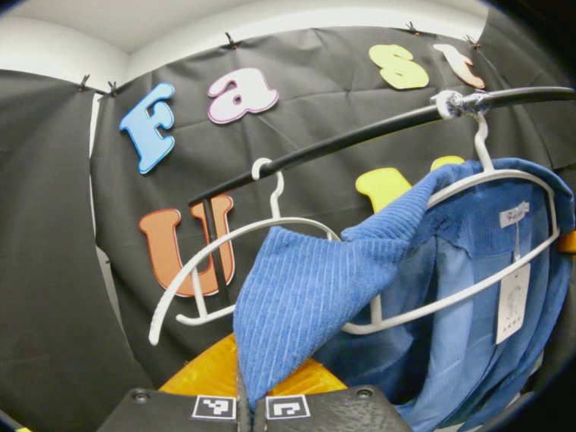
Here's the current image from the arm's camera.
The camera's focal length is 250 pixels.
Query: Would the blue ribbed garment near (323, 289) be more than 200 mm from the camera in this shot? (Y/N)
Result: N
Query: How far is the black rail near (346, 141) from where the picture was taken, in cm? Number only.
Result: 23.4
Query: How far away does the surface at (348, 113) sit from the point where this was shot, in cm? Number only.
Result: 60.7
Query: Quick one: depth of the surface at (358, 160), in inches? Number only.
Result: 23.3
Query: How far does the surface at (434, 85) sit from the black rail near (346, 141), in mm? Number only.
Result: 675
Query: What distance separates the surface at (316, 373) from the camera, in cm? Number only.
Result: 8.5
